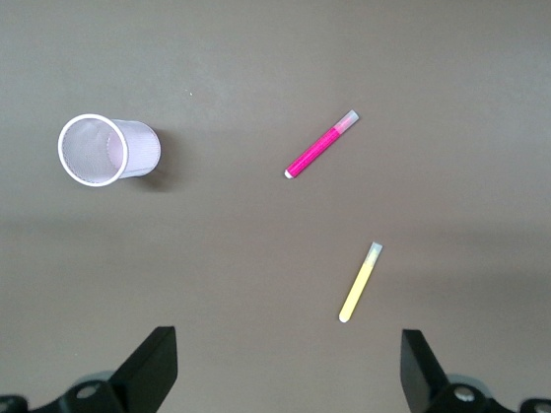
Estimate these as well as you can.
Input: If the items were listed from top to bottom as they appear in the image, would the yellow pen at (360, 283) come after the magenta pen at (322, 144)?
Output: Yes
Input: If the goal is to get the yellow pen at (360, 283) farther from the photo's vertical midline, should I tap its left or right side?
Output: Left
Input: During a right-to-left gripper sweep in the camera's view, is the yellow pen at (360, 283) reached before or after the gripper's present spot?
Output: Before
